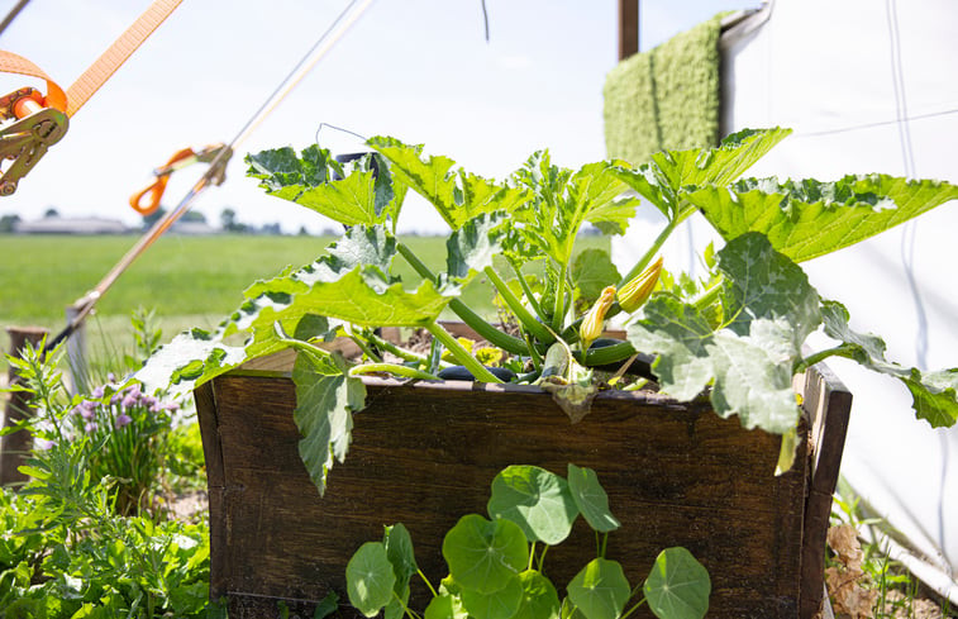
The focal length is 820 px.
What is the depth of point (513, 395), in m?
0.483
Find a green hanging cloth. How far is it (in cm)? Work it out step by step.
Location: (666, 96)
Endpoints: (613, 156), (727, 13)
Span in the image = sqrt((727 - 613)**2 + (156 - 13)**2) = 183 px
Physical span ~ 38.0 cm
Distance from the camera = focal length * physical span / span in the image = 820 * 38.0 / 183 = 170.3 cm
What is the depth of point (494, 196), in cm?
54.0
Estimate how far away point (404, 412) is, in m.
0.501
